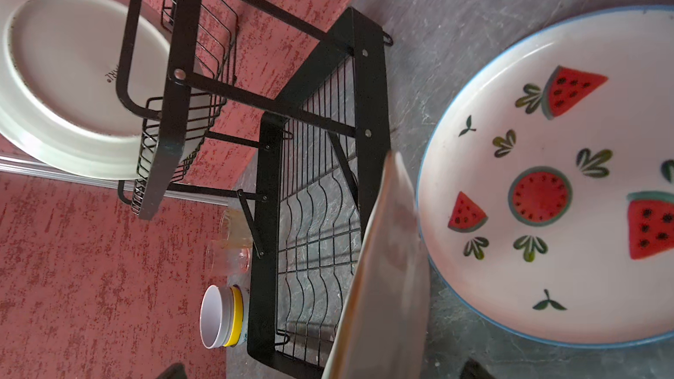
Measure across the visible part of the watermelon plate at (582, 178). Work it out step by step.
Actual span ≈ 19.9 cm
Edges: (578, 18), (578, 346)
Span in pixels = 346 - 18 = 328 px
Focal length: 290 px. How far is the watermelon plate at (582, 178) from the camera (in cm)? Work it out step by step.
Depth = focal length × actual span / span in pixels = 290 × 19.9 / 328 = 17.6 cm
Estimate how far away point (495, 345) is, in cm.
23.6
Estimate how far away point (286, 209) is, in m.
0.535
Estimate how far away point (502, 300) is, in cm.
22.4
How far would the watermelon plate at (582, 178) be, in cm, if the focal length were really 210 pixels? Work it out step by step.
Depth = focal length × actual span / span in pixels = 210 × 19.9 / 328 = 12.7 cm
